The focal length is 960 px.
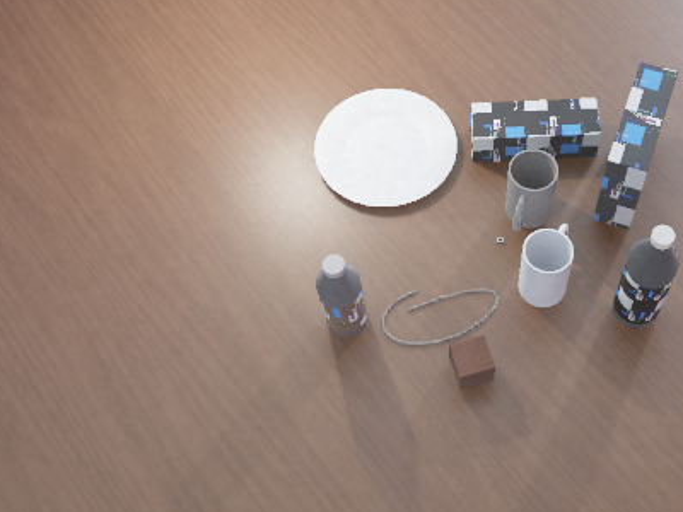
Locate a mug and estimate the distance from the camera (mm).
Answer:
(545,256), 1419 mm

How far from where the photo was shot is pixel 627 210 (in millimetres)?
1418

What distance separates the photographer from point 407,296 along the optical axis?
1445 mm

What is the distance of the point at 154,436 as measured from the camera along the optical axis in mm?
1388

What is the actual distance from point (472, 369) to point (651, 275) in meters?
0.278

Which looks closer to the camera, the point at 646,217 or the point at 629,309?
the point at 629,309

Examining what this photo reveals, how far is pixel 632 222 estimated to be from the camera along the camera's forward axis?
146.7 cm

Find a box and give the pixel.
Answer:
[634, 145]

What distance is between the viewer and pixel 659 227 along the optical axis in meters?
1.211

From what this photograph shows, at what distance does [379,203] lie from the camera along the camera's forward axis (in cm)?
151.5

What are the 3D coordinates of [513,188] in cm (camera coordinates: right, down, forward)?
(25.5, -10.1, 141.4)

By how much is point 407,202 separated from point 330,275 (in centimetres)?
27.4

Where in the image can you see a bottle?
[646,279]

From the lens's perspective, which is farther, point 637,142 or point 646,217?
point 646,217

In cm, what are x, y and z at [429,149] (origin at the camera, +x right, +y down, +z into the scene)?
(14.3, -17.4, 156.5)

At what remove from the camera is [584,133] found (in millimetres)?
1478

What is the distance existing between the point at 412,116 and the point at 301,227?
0.882ft

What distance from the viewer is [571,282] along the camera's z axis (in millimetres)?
1429

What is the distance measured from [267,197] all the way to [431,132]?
0.287 meters
